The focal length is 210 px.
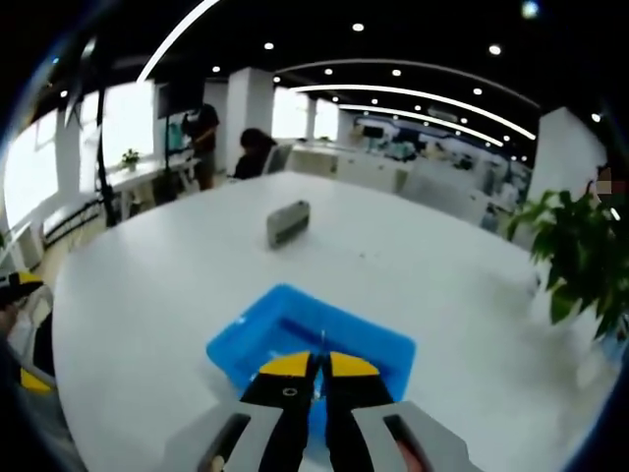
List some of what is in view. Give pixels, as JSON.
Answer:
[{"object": "tweezers", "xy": [322, 343]}]

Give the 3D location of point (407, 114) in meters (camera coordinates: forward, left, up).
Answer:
(4.185, -2.340, 3.543)

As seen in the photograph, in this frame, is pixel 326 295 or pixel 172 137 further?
pixel 172 137

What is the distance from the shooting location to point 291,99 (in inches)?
170.54

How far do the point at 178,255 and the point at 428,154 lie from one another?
5.35 metres

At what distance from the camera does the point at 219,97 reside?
319.5 centimetres

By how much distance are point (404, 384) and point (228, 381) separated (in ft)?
0.57

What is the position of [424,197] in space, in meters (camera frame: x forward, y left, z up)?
(1.250, -0.726, 0.367)

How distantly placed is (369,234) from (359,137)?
4.99 meters

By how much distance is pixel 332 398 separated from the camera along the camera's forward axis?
0.06 m

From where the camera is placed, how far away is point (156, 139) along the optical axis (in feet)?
8.68

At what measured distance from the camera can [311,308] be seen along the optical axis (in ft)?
0.74

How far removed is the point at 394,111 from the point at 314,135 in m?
2.36

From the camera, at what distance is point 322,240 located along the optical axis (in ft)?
1.48

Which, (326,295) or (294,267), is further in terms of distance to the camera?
(294,267)

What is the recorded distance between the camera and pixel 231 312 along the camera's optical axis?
25.9 centimetres

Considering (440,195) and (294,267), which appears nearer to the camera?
(294,267)

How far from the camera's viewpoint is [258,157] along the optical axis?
1.50 meters
